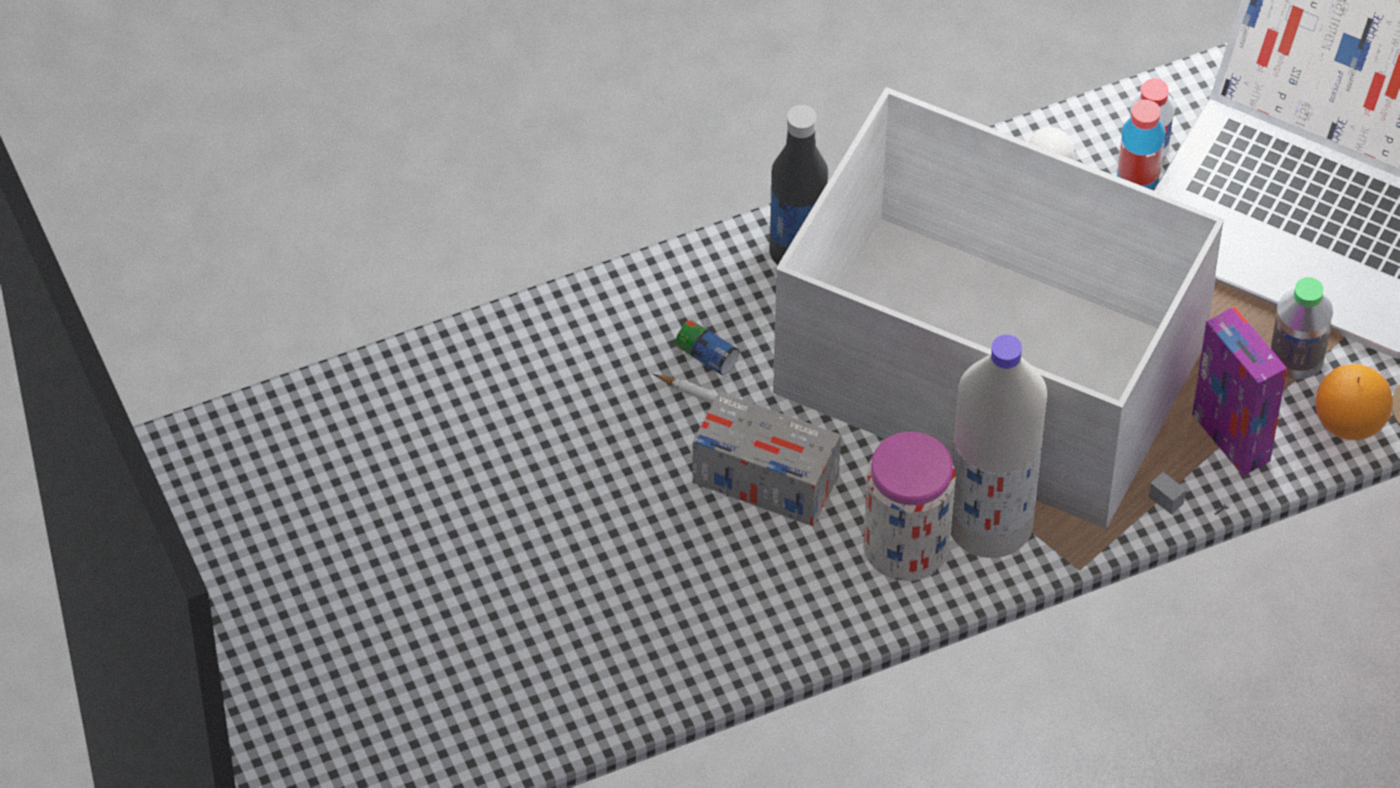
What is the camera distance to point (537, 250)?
6508 mm

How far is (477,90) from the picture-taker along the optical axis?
6.659 metres

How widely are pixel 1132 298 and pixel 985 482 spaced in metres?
0.358

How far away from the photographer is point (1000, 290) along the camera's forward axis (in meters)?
5.300

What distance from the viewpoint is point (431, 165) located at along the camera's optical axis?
6.587 m

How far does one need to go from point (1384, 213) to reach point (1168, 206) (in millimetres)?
353

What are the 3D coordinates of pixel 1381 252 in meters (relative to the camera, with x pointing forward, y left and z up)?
(5.319, -0.725, 0.150)

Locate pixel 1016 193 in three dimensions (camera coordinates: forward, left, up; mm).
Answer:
(5206, -329, 209)

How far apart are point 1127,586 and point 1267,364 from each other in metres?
1.204

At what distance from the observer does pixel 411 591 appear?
5.085m

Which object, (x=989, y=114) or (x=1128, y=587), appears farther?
(x=989, y=114)

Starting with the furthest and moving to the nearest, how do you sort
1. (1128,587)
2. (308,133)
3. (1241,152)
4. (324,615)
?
(308,133) → (1128,587) → (1241,152) → (324,615)

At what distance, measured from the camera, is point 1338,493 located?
5178mm

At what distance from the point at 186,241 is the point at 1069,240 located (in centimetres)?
166.5

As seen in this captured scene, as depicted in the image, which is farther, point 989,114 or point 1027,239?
point 989,114

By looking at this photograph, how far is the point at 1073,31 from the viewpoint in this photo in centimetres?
672.2

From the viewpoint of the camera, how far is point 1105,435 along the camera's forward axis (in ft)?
16.412

